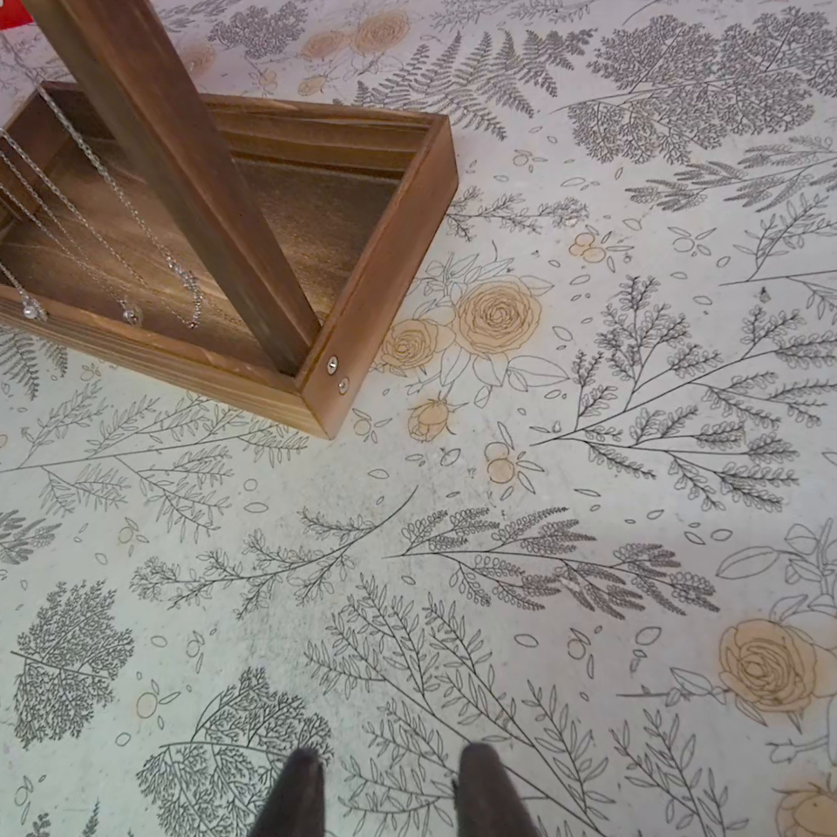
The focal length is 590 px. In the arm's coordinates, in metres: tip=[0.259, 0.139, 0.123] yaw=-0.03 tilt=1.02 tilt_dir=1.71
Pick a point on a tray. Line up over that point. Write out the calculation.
Tray: pixel (139, 354)
Spot straight below the gripper: (477, 802)
Offset right in the image ≈ -0.146 m
Offset up in the image ≈ 0.174 m
Image right, in the arm's axes = (cos(yaw), sin(yaw)) = (cos(-0.03), sin(-0.03)) = (1.000, -0.030)
Image up, in the arm's axes = (-sin(yaw), cos(yaw)) = (0.030, 1.000)
Move = offset right × image right + offset up × image up = -0.146 × (1.000, -0.030) + 0.174 × (0.030, 1.000) = (-0.141, 0.178) m
New position = tip + move = (0.259, 0.139) + (-0.141, 0.178) = (0.118, 0.317) m
Length of the move = √((-0.141)² + 0.178²) = 0.227 m
Lined up before moving (within 0.02 m)? 0.227 ≥ 0.02, so no
